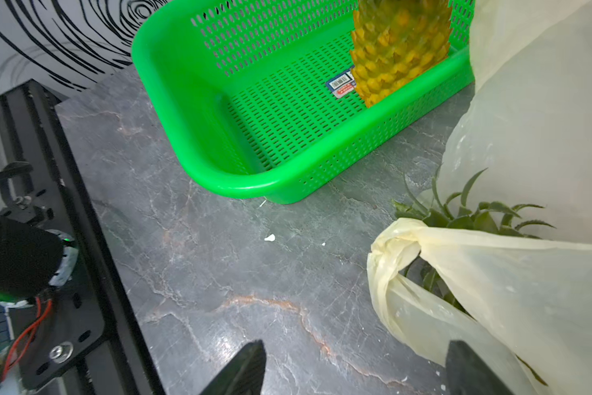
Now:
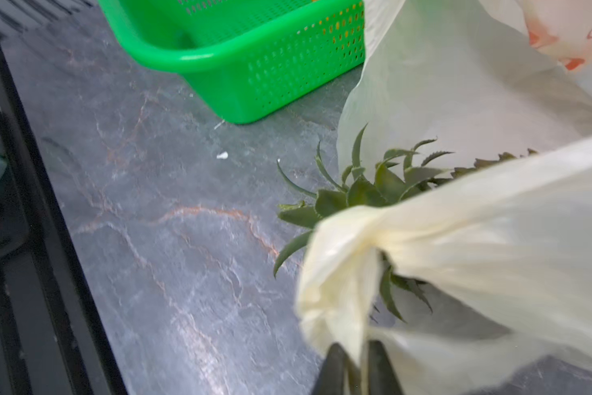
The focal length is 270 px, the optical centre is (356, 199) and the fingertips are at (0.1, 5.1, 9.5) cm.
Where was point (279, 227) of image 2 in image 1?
[329, 321]
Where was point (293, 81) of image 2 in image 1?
[337, 167]
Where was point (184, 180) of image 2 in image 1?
[236, 265]
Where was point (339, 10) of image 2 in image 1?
[396, 111]
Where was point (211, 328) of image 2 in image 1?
out of view
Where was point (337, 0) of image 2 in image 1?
[394, 105]
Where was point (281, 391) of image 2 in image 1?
out of view
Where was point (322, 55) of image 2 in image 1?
[367, 140]
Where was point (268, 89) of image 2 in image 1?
[314, 179]
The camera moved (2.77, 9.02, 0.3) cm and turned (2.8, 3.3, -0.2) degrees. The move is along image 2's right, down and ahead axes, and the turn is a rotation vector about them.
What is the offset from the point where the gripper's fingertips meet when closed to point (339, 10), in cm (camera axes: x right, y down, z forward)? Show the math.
In image 1: (396, 111)
Lens distortion: small
With the camera's turn undone = (396, 111) rotated by (-2.8, -3.3, 0.2) degrees = (380, 126)
Shift in y = 126 - 10 = 116 px
Pixels from centre = 126 - 199 = -73 px
Depth = (focal length * move down - pixels from centre * move ahead) / shift = (270 * 9.02 - (-73) * 0.3) / 116 = (2435.4 - (-21.9)) / 116 = 2457.3 / 116 = 21.2 cm
Right of the camera: about -1.3 cm
Down from the camera: about -13.8 cm
From the fingertips = (right, down, depth) - fingertips = (-1.3, -13.8, 21.2) - (0.1, 5.1, 9.5) = (-1.4, -18.9, 11.7) cm
Between the fingers? no
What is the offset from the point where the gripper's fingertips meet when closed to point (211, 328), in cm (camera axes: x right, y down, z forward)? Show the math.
In image 1: out of view, so can't triangulate
Depth by eye: about 19.5 cm
Right of the camera: about -10.4 cm
Down from the camera: about 8.7 cm
From the fingertips = (right, down, depth) - fingertips = (-10.4, 8.7, 19.5) - (0.1, 5.1, 9.5) = (-10.5, 3.6, 10.0) cm
Between the fingers? no
